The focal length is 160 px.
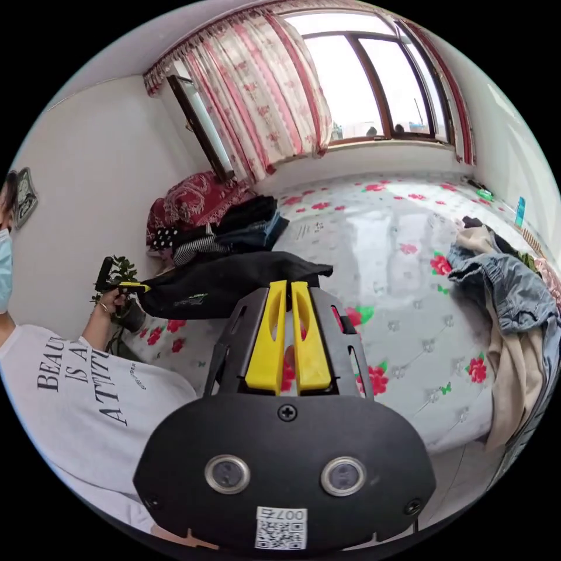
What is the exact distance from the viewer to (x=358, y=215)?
797mm

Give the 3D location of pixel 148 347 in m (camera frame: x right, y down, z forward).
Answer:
(-0.689, 0.311, 0.647)

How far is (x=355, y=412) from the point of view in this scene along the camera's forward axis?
42mm

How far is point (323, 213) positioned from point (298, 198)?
461 mm

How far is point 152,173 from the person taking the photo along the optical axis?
3.512 feet

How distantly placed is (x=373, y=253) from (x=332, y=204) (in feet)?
1.956

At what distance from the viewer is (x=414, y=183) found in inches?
35.62

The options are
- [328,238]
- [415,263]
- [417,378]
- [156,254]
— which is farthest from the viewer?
[156,254]

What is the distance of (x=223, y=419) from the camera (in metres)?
0.042

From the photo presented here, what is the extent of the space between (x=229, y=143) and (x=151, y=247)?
4.066 ft

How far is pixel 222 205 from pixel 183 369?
1.341 meters

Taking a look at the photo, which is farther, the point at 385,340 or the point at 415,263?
the point at 415,263

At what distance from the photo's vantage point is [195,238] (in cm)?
81.0

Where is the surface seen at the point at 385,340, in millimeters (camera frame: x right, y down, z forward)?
(259, 132, 349)

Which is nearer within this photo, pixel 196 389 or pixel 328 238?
pixel 196 389

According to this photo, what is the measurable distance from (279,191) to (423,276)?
1575mm

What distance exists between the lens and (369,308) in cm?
42.7

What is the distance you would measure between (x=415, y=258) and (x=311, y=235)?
1.624 feet

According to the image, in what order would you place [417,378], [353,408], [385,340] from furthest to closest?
[385,340] > [417,378] > [353,408]

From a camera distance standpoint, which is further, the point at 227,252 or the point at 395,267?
the point at 227,252

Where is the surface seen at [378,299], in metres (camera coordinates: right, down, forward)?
(0.286, 0.036, 0.435)

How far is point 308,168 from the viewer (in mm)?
1317

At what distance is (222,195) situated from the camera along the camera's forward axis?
133.4 cm
